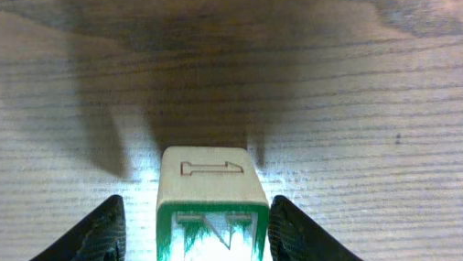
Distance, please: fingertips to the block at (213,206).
Something like 2.1 cm.
